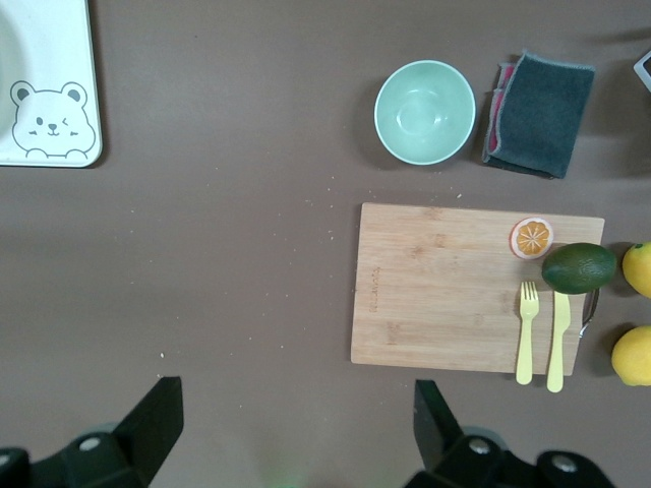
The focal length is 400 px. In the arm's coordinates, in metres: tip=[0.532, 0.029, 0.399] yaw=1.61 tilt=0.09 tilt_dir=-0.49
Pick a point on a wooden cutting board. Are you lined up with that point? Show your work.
Wooden cutting board: pixel (437, 289)
Going straight down, the gripper lands at: (330, 233)
Offset right in the picture ~ 0.152 m
Offset up in the picture ~ -0.079 m
Picture right, in the arm's axes = (cos(yaw), sin(yaw)) = (cos(1.61), sin(1.61)) = (-0.039, 0.999)
Picture up, in the arm's axes = (-sin(yaw), cos(yaw)) = (-0.999, -0.039)
Move = offset right * picture right + offset up * picture up = 0.152 * (-0.039, 0.999) + (-0.079) * (-0.999, -0.039) = (0.073, 0.155) m
New position = tip + move = (0.532, 0.029) + (0.073, 0.155) = (0.605, 0.184) m
Length of the move = sqrt(0.073**2 + 0.155**2) = 0.171 m
Lined up (within 0.02 m)? 0.171 >= 0.02, so no
